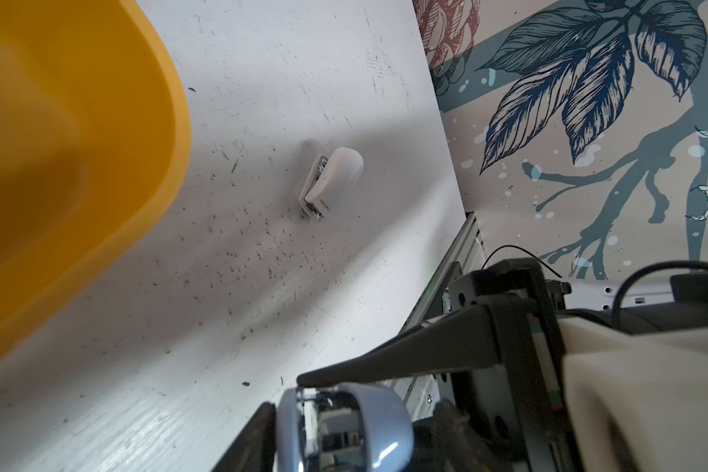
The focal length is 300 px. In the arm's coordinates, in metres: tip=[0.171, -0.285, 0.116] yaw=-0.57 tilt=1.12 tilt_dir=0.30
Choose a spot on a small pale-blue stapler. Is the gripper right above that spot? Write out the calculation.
Small pale-blue stapler: pixel (345, 438)
Where the gripper would land: (351, 415)
Gap right in the picture ≈ -0.011 m
Gap up in the picture ≈ -0.003 m
Picture right, in the arm's axes = (cos(yaw), sin(yaw)) = (cos(-0.57), sin(-0.57)) = (0.842, -0.540)
Picture up, in the arm's axes = (-sin(yaw), cos(yaw)) = (0.540, 0.842)
Move = gap right × picture right + gap up × picture up = -0.011 × (0.842, -0.540) + (-0.003) × (0.540, 0.842) = (-0.011, 0.003) m
Target = tip + move = (0.171, -0.285) + (-0.011, 0.003) = (0.160, -0.282) m
Length of the move = √((-0.011)² + 0.003²) = 0.011 m
Lined up (within 0.02 m)? 0.011 < 0.02, so yes
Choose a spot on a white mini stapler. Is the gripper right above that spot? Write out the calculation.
White mini stapler: pixel (333, 181)
Where the gripper would land: (351, 415)
Gap right in the picture ≈ 0.072 m, ignoring height (the point only appears left of the landing spot because of the viewpoint)
Gap up in the picture ≈ 0.130 m
Picture right, in the arm's axes = (cos(yaw), sin(yaw)) = (cos(-0.57), sin(-0.57)) = (0.842, -0.540)
Picture up, in the arm's axes = (-sin(yaw), cos(yaw)) = (0.540, 0.842)
Move = gap right × picture right + gap up × picture up = 0.072 × (0.842, -0.540) + 0.130 × (0.540, 0.842) = (0.131, 0.071) m
Target = tip + move = (0.171, -0.285) + (0.131, 0.071) = (0.302, -0.214) m
Length of the move = √(0.131² + 0.071²) = 0.149 m
Lined up (within 0.02 m)? 0.149 ≥ 0.02, so no
